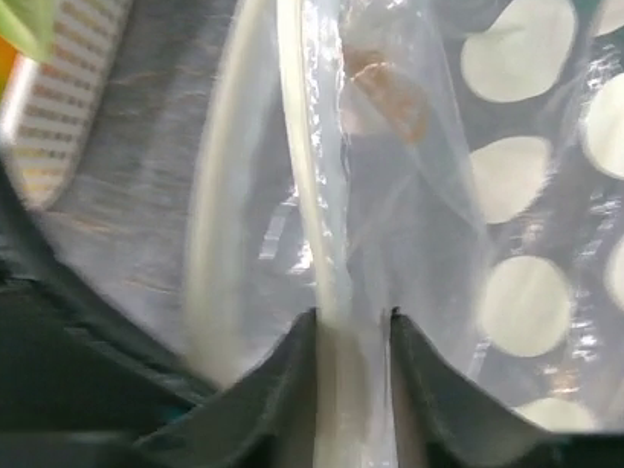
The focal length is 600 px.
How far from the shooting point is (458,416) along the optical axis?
8.2cm

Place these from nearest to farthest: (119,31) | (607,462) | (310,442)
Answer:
1. (607,462)
2. (310,442)
3. (119,31)

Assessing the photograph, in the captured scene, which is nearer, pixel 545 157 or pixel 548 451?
pixel 548 451

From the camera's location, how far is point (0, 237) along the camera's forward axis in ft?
0.377

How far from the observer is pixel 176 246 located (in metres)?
0.377

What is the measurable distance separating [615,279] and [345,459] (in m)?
0.206

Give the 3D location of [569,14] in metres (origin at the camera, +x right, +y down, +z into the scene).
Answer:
(0.126, -0.108, 0.284)

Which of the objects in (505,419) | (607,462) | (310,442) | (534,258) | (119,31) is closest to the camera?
(607,462)

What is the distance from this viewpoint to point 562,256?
0.282 meters

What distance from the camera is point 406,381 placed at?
104 mm

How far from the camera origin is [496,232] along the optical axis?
0.929 feet

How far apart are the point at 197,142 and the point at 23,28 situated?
0.114 m

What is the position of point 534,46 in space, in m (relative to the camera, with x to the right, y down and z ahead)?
(0.110, -0.092, 0.286)

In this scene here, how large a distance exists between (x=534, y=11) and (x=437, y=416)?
262mm

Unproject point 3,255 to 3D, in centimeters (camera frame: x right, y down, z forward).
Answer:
(-5.7, 0.4, 11.6)

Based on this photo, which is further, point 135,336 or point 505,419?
point 135,336

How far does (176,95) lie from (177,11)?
55 mm

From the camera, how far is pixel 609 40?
283 mm

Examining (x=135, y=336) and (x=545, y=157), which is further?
(x=545, y=157)

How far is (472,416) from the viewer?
8.2 centimetres

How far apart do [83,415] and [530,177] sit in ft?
0.758

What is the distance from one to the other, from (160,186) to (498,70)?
21.4 centimetres

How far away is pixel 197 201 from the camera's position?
36.7cm
